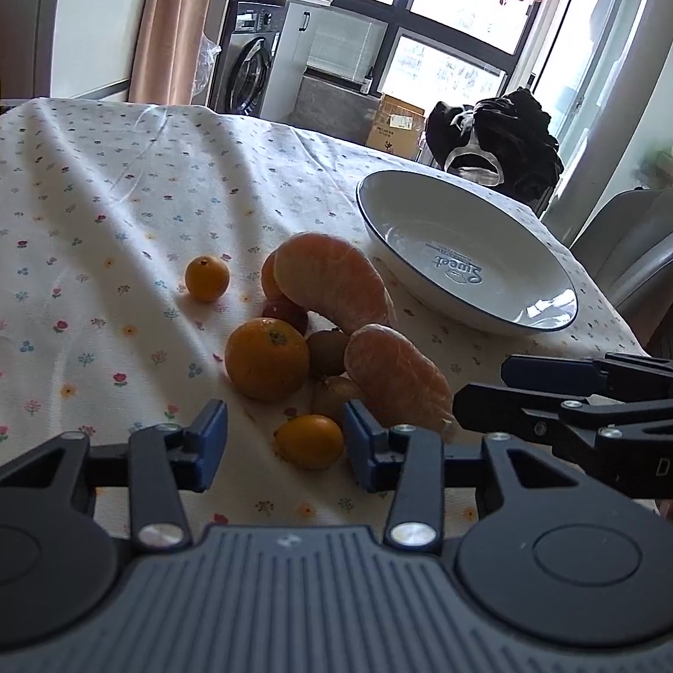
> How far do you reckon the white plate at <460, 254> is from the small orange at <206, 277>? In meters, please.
About 0.235 meters
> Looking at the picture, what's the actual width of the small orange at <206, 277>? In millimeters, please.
About 25 millimeters
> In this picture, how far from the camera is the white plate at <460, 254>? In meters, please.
About 0.357 meters
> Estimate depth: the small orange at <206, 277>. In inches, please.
About 9.1 inches
